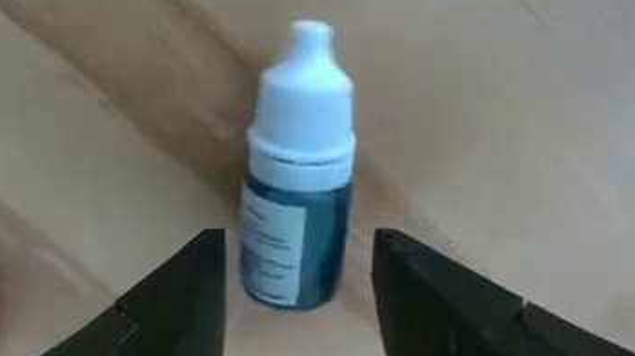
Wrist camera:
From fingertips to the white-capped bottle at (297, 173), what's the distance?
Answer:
24 millimetres.
